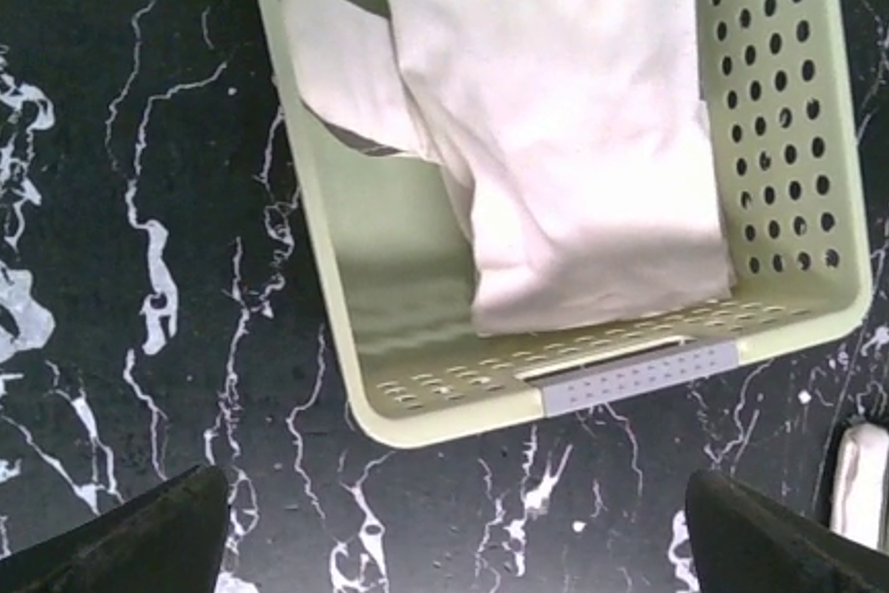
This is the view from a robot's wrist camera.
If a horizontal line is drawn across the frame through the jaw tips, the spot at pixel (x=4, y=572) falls below it.
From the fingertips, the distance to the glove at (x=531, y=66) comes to 239 mm.
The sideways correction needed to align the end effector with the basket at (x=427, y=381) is 13 mm to the left.
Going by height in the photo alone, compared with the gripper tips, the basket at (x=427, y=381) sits higher.
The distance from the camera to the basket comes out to 314 mm.
